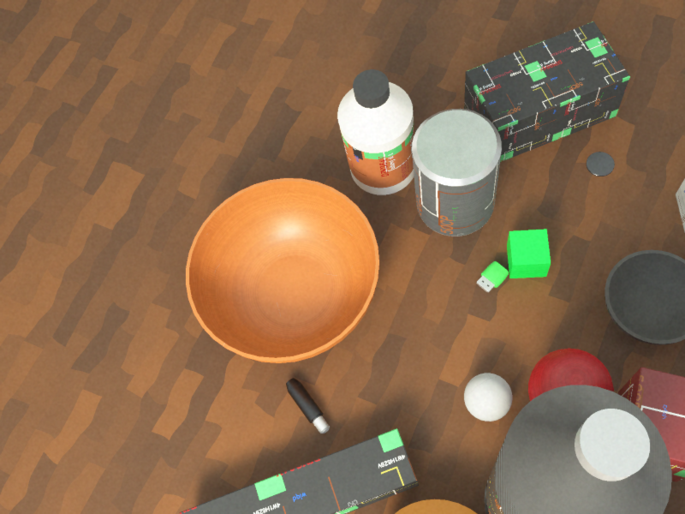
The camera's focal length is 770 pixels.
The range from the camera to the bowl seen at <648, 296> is 67.8 cm.
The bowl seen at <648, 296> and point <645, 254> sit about 4.2 cm from each other.
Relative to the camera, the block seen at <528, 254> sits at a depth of 67.6 cm.
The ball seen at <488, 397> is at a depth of 62.7 cm.
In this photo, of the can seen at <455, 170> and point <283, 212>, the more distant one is point <283, 212>.
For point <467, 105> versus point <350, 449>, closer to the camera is point <350, 449>.
